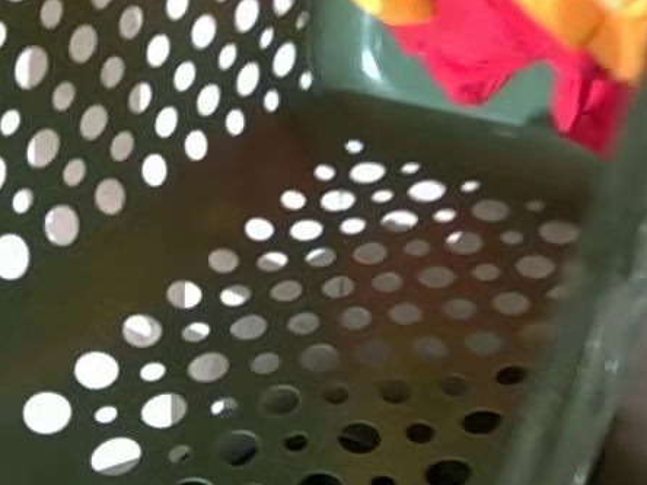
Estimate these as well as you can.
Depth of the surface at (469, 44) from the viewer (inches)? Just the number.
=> 18.4
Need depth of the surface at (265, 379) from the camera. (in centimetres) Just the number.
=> 39.8
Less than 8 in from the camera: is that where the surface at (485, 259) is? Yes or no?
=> no
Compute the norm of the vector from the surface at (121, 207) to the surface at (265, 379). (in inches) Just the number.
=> 4.4
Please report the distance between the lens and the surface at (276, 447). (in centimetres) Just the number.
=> 36.9
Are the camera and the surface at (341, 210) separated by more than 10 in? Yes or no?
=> yes
